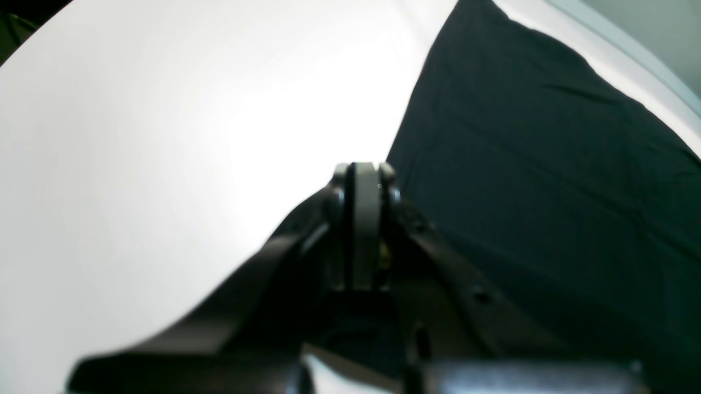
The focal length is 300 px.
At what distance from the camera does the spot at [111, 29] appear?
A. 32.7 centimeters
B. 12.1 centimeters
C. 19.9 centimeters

C

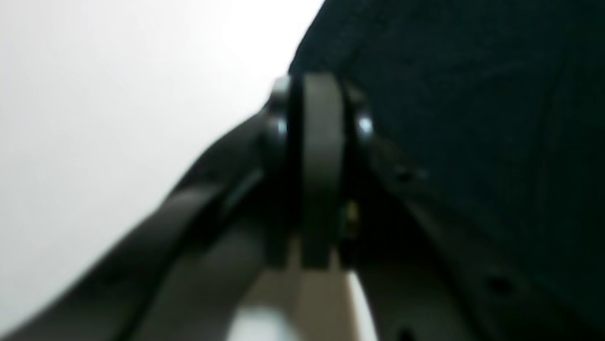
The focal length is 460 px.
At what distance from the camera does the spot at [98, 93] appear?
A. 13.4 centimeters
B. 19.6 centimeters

A

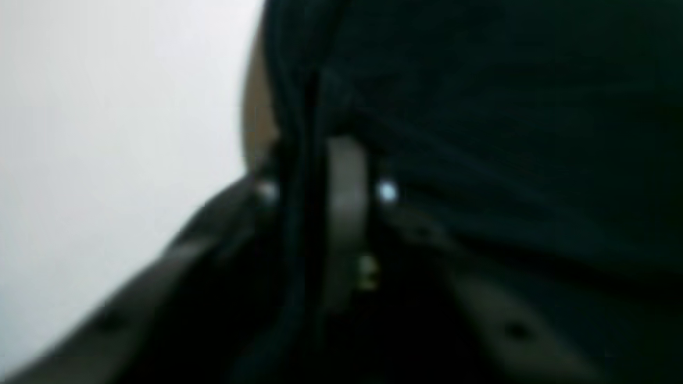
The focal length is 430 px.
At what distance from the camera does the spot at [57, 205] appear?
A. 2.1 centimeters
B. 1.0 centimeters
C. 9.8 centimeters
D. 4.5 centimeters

C

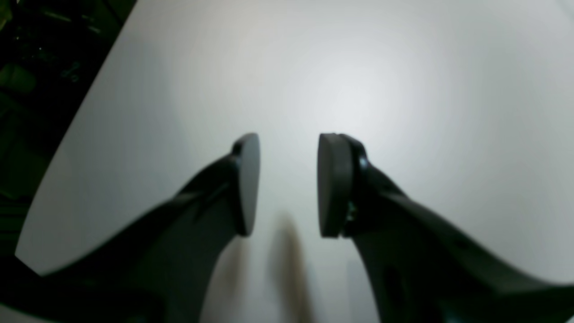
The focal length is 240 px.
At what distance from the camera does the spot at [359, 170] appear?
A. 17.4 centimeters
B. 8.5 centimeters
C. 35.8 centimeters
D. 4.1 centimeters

B

